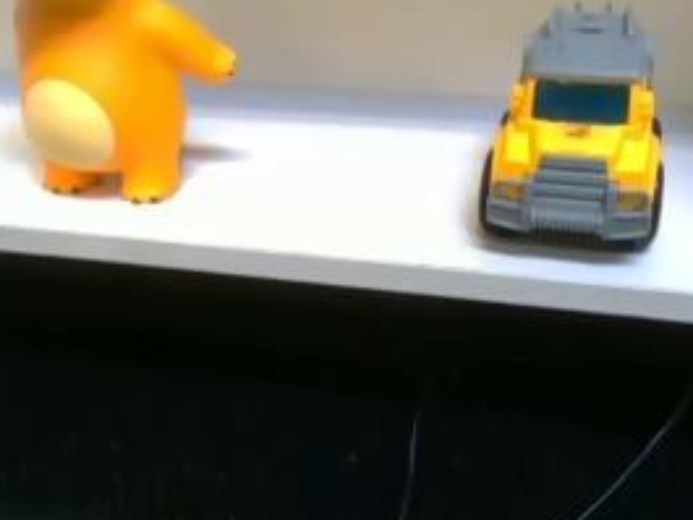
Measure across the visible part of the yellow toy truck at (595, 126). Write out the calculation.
Real size ≈ 5.2 cm
Edges: (505, 117), (659, 133)
Size in pixels = √((659 − 505)² + (133 − 117)²) = 155 px
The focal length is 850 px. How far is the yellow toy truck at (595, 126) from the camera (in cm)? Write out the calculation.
Distance from the camera = focal length × real size ÷ size in pixels = 850 × 5.2 ÷ 155 = 28.5 cm
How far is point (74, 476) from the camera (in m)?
0.35
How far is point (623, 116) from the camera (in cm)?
28.6
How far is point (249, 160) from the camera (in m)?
0.39
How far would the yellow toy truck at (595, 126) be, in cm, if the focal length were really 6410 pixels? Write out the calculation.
Distance from the camera = focal length × real size ÷ size in pixels = 6410 × 5.2 ÷ 155 = 215.0 cm
